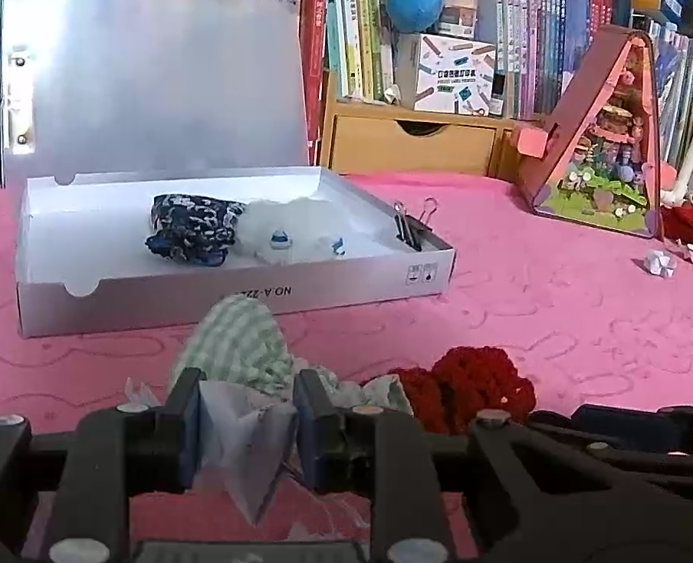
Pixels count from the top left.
lens-to-point (425,376) distance (inches): 10.0
point (421,350) vs point (21,337) depth delta (inches): 2.5
distance between point (40,410) and point (328,214) (inches): 10.8
point (182,42) to point (40,410) depth separation (inches): 11.5
depth of point (50,146) (inches): 18.5
point (328,214) distance to camera (inches): 17.8
